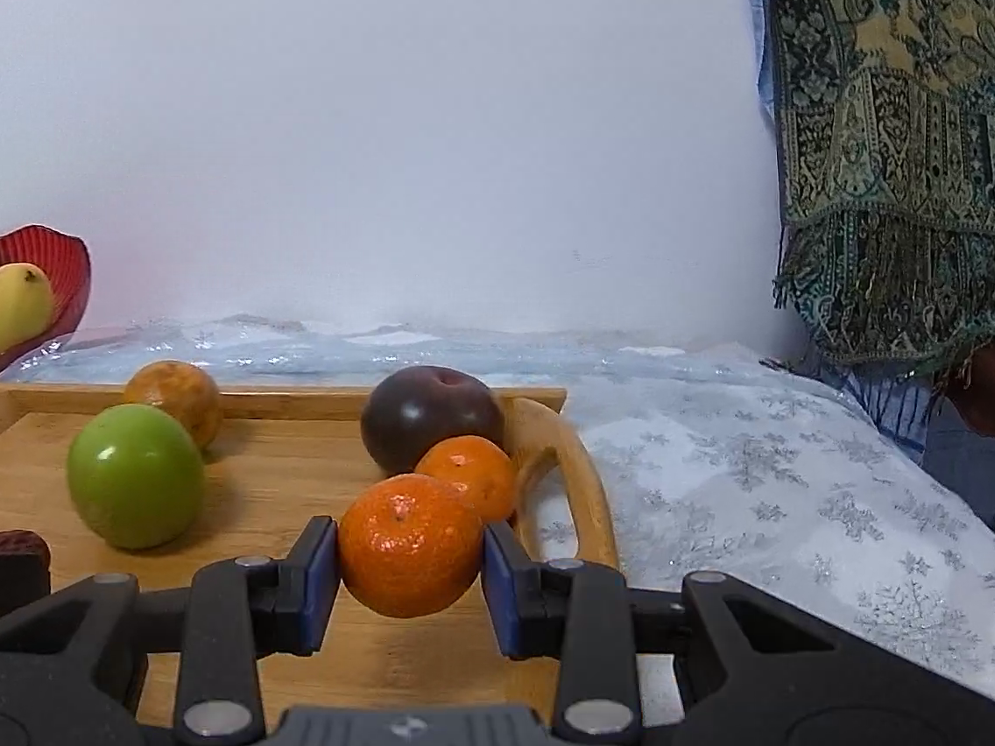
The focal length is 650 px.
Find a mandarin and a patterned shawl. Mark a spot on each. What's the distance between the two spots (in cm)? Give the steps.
Mandarin: at (411, 540), depth ≈ 12.6 cm
Patterned shawl: at (936, 149), depth ≈ 46.4 cm
Difference across the image ≈ 58.2 cm
Depth difference = 46.4 - 12.6 = 33.8 cm
Total distance = √(difference across the image² + depth difference²) = √(58.2² + 33.8²) = 67.3 cm
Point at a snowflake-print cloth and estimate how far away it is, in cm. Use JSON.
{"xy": [795, 501], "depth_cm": 28.6}
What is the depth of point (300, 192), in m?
0.670
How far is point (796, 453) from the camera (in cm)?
33.5
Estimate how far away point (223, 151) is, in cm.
66.2
